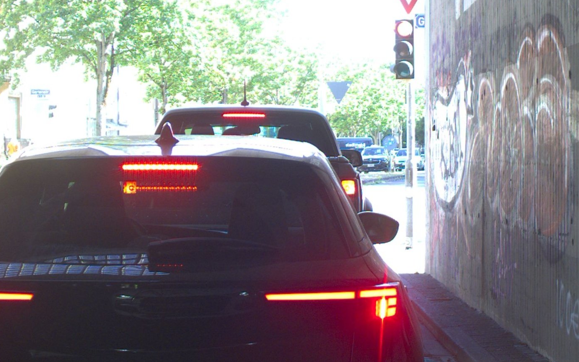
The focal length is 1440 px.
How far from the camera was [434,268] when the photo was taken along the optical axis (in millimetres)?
16853

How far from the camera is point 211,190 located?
4.75 meters

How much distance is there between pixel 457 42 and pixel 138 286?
34.0 ft

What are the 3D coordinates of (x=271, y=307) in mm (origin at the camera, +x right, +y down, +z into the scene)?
(-53, 371, 4253)

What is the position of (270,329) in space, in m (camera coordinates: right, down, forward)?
(-0.06, 0.44, 4.33)

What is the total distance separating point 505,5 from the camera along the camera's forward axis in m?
11.3

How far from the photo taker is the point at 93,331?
14.1 feet

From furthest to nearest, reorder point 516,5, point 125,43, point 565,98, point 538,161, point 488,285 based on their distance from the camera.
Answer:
point 125,43
point 488,285
point 516,5
point 538,161
point 565,98

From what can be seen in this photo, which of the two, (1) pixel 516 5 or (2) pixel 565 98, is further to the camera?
(1) pixel 516 5

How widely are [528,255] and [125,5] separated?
149 ft

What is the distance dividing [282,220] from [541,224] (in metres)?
5.54

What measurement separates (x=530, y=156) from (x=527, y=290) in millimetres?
960

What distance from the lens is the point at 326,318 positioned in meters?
4.36

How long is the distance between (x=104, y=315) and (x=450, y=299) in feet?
30.6

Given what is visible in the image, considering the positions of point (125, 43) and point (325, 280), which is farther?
point (125, 43)

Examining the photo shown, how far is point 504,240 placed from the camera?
11.5m

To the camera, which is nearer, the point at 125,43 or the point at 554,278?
the point at 554,278

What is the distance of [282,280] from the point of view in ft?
14.5

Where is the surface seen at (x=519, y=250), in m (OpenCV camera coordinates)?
(1.72, 0.51, 10.73)

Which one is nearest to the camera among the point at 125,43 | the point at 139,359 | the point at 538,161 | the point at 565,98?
the point at 139,359

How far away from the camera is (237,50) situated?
2998 inches

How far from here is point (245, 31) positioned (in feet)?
217

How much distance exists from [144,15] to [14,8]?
524 cm
